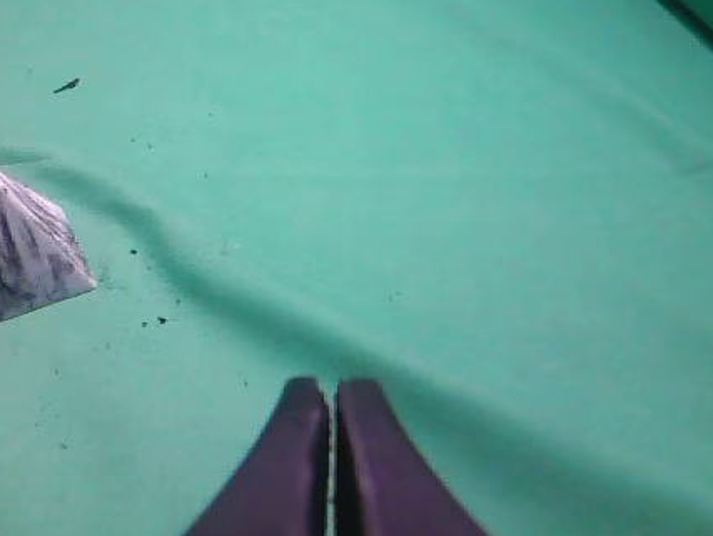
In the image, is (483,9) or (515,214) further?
(483,9)

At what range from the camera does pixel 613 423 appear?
0.30 meters

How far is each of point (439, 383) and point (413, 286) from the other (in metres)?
0.05

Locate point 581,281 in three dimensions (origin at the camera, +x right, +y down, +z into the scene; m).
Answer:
(0.094, 0.005, 0.348)

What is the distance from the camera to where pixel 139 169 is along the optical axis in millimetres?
403

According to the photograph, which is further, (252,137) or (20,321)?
(252,137)

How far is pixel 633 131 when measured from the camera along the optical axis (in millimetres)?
431

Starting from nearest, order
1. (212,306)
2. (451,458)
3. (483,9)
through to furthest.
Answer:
(451,458), (212,306), (483,9)

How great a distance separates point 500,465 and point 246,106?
0.25m

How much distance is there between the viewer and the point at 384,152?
1.360ft

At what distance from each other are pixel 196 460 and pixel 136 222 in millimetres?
132

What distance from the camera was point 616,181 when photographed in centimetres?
40.0

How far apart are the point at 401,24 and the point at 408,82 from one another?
75 millimetres

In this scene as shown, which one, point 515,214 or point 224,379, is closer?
point 224,379

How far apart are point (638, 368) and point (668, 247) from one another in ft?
0.25

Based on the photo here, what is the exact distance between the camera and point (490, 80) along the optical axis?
46.9cm

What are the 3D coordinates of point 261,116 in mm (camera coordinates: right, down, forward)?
(-52, -82, 438)

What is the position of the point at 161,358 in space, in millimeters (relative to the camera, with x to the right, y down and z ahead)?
(-74, 34, 314)

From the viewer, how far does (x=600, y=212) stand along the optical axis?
38.1 centimetres

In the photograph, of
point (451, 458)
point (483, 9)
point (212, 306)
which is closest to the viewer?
point (451, 458)

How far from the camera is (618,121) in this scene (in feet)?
1.44

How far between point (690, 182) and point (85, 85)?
0.33 m

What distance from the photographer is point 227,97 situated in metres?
0.45
